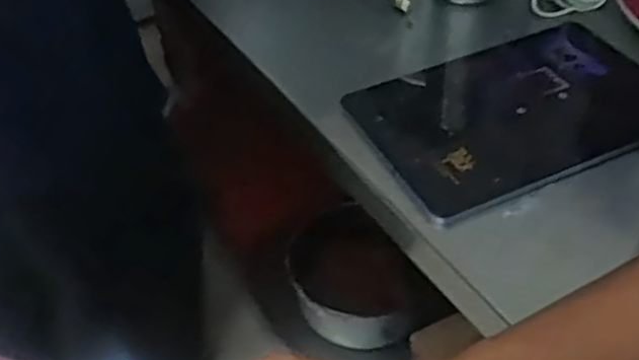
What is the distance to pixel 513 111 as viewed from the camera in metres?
0.607

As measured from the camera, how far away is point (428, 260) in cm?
53.9

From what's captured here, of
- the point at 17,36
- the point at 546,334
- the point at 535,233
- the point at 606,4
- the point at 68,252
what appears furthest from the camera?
the point at 68,252

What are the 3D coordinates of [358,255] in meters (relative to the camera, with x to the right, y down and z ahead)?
(0.063, 0.119, 1.167)

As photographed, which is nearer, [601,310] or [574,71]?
[601,310]

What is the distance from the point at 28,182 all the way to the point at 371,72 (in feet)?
1.618

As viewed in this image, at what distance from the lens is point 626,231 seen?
53.8cm

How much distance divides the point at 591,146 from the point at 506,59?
0.115m

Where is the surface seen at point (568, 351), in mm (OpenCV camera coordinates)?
(133, 91, 393)

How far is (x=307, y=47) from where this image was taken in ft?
2.774

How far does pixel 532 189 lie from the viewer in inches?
21.46

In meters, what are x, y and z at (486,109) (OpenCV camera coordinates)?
(0.139, -0.059, 0.610)

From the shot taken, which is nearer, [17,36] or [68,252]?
[17,36]

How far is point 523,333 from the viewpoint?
1.296ft

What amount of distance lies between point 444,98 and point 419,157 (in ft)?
0.248

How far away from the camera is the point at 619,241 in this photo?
536 mm

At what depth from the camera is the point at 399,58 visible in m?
0.810

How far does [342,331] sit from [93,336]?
16.57 inches

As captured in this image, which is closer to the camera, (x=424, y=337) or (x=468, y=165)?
(x=468, y=165)

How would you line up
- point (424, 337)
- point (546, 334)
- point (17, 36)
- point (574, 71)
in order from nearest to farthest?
point (546, 334), point (574, 71), point (17, 36), point (424, 337)

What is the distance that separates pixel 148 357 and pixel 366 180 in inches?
32.96

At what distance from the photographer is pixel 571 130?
589mm
